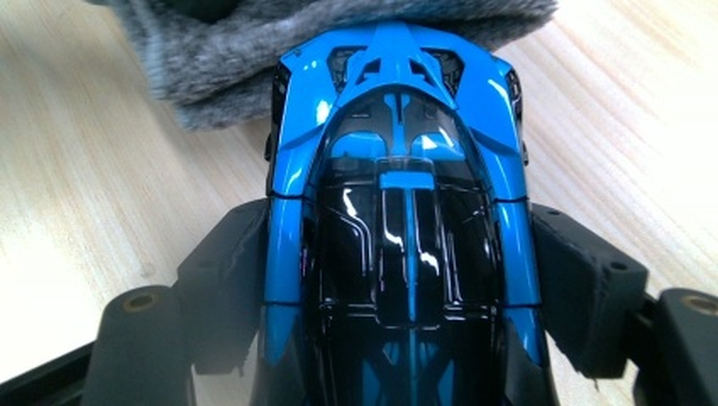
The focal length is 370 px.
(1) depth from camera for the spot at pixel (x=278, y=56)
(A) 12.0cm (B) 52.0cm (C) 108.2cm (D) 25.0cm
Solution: A
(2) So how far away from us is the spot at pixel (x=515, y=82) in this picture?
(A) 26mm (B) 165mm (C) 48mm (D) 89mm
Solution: D
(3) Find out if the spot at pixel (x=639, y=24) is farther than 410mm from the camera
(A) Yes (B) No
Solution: B
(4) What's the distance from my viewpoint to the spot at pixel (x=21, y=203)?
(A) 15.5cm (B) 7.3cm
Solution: A
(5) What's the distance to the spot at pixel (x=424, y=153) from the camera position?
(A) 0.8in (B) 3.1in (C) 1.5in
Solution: B
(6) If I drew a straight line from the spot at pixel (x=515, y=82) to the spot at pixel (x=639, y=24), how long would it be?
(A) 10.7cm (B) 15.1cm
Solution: B
